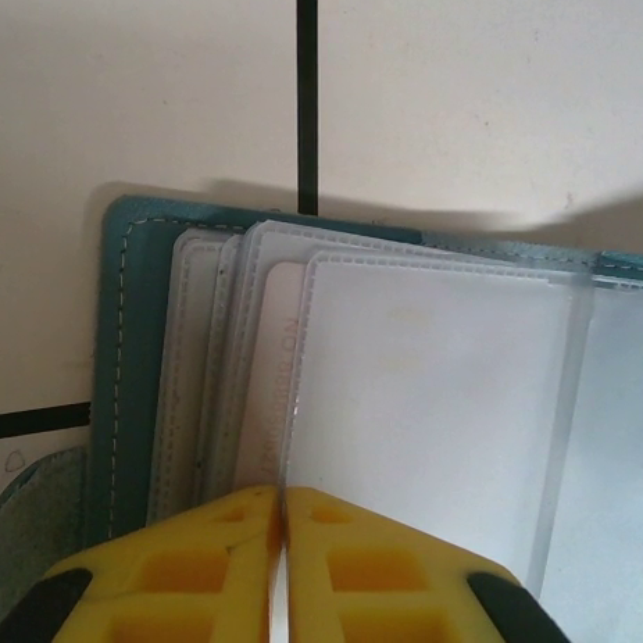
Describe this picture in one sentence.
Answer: A yellow gripper reaches toward the clear plastic sleeves of an open teal card holder lying on a pale tiled surface with dark lines.
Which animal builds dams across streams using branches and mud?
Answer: Beavers build dams from branches and mud.
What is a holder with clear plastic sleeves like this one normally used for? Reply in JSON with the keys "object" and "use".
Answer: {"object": "card holder", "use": "storing and carrying cards"}
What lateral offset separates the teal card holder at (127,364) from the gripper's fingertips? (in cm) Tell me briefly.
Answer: 2.4 centimetres left, roughly.
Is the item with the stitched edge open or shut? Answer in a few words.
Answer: It is open.
